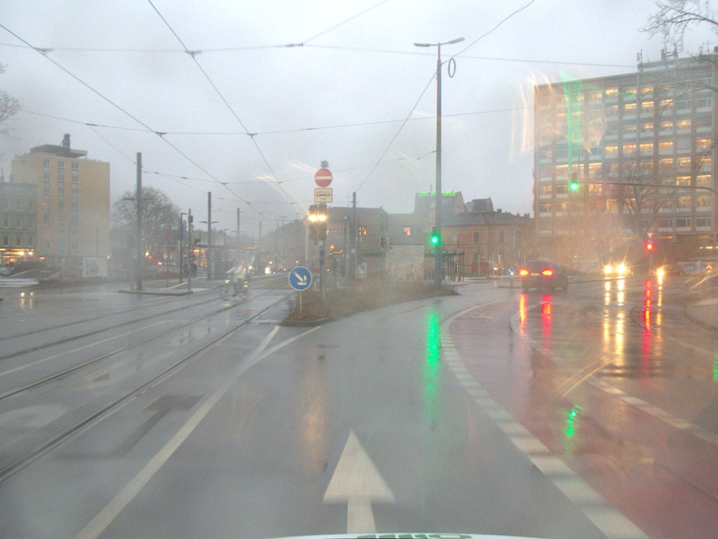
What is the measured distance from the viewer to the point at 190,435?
681 centimetres

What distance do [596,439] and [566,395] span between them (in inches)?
96.8

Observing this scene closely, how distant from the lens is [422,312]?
919 inches

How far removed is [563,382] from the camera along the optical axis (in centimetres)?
1021

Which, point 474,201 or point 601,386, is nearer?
point 601,386

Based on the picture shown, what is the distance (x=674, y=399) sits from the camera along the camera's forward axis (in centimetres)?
899

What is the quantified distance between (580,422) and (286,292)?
12.1 metres

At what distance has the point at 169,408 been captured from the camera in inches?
311

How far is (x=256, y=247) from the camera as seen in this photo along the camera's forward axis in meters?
18.8

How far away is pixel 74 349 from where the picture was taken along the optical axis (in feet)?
45.1

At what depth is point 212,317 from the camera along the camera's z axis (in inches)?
728

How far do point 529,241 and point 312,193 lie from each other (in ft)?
82.9

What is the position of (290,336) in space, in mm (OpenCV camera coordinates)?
(-1777, 1639, 18774)

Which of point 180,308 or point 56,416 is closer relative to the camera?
point 56,416

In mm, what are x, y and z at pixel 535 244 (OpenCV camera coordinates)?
(11024, -1497, 45155)

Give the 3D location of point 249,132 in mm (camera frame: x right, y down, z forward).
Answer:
(-3422, -4068, 22696)

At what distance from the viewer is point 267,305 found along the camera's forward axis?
61.5 ft

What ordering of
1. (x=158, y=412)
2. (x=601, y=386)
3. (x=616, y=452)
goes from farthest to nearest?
(x=601, y=386) > (x=158, y=412) > (x=616, y=452)

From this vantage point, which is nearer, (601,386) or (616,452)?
(616,452)

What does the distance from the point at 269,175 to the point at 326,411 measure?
311 inches

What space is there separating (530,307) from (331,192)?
2137cm

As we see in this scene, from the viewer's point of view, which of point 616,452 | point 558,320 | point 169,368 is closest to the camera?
point 616,452

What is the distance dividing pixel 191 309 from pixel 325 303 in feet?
11.0
